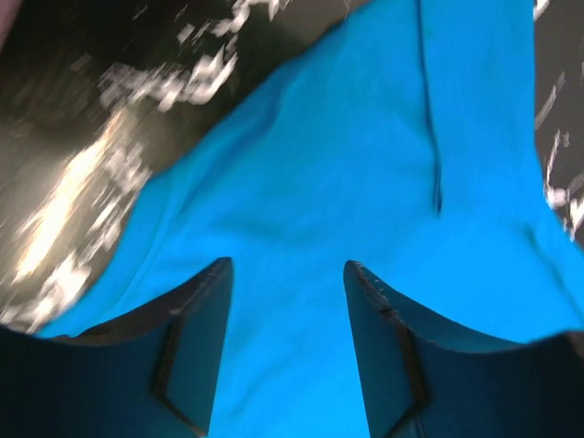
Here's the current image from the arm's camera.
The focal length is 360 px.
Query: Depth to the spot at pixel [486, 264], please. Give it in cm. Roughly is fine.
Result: 27
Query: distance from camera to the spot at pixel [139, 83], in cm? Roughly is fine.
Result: 18
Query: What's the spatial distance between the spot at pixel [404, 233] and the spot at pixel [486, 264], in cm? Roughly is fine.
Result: 8
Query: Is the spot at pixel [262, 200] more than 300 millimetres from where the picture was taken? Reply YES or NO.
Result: NO
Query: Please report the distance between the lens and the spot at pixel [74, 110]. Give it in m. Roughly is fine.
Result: 0.18
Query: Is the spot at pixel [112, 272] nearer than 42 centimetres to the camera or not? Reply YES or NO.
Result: YES
